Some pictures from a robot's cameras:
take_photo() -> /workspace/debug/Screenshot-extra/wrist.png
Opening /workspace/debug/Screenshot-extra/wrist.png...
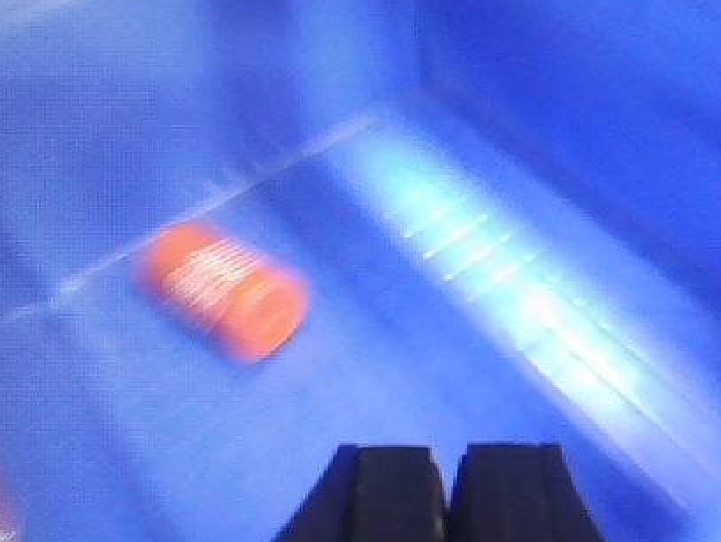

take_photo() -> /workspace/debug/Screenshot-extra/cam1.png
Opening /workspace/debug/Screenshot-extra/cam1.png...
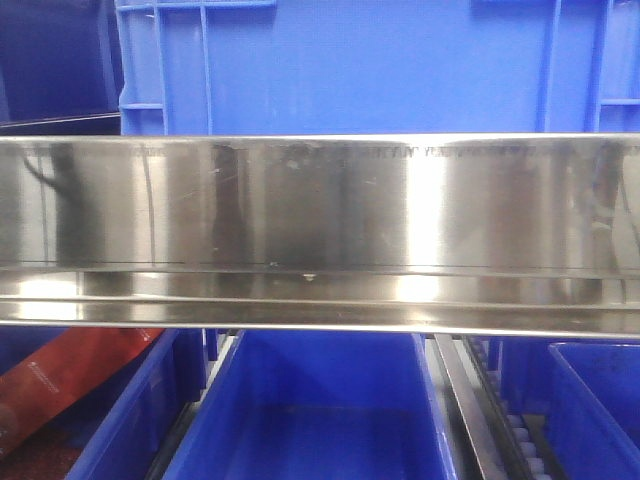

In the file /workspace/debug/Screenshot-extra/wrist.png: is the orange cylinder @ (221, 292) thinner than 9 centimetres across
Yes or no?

Yes

